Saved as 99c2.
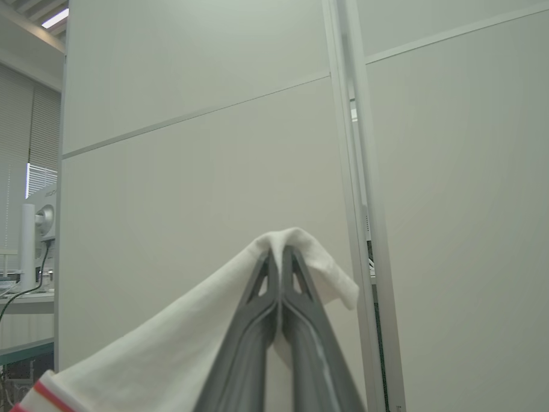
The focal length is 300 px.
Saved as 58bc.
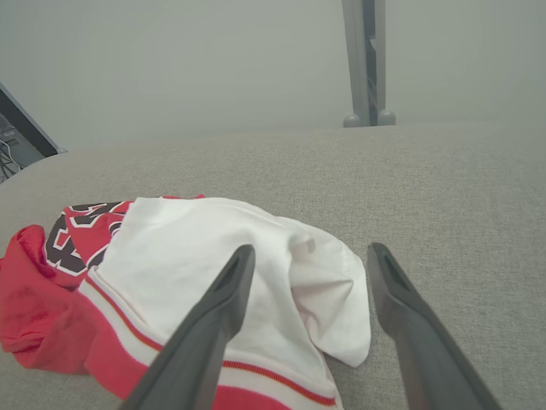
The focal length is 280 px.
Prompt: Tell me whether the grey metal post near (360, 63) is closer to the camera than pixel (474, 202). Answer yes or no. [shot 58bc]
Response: no

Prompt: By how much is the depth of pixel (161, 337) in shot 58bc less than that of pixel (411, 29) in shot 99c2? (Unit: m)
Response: 0.510 m

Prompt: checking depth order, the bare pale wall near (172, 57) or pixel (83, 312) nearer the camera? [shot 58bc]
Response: pixel (83, 312)

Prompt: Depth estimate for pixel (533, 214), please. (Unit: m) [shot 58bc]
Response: 0.185 m

